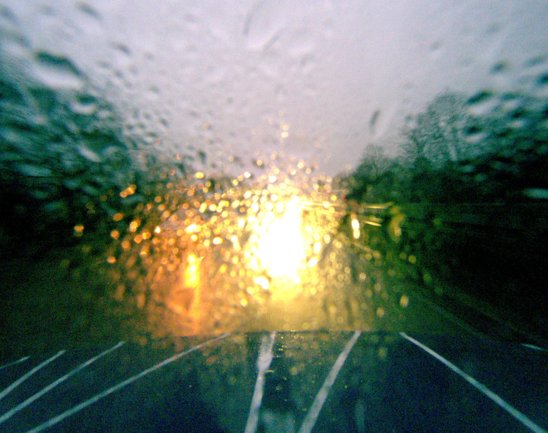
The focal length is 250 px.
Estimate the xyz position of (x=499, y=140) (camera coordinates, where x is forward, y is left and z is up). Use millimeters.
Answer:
(24302, -22065, 7414)

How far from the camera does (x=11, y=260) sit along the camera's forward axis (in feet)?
30.1

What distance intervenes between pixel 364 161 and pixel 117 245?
207 ft

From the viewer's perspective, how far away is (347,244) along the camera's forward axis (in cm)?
952

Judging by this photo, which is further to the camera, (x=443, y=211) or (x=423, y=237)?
(x=423, y=237)

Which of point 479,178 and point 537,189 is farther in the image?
point 479,178

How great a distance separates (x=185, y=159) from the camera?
3711cm

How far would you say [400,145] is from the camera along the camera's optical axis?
41.3m

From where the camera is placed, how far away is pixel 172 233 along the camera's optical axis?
9.78 meters

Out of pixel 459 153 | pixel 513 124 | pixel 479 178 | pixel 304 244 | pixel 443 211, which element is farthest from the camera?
pixel 459 153

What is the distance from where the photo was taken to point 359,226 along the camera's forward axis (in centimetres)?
1362

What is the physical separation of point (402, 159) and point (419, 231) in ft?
135

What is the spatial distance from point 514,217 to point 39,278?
1050 centimetres

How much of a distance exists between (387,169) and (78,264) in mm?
62788

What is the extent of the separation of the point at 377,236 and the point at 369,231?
137 cm

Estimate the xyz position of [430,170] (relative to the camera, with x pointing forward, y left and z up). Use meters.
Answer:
(41.56, -26.09, 7.68)

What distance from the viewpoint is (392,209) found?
8.46 meters

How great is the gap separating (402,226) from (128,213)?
2702 cm

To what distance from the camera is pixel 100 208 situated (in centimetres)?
2039

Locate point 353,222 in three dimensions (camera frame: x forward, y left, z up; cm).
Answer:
(1408, -442, -31)

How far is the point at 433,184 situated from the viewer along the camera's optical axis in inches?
1355

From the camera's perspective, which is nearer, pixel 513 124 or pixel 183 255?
pixel 183 255

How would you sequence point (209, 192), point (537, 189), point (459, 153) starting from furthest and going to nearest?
point (209, 192), point (459, 153), point (537, 189)
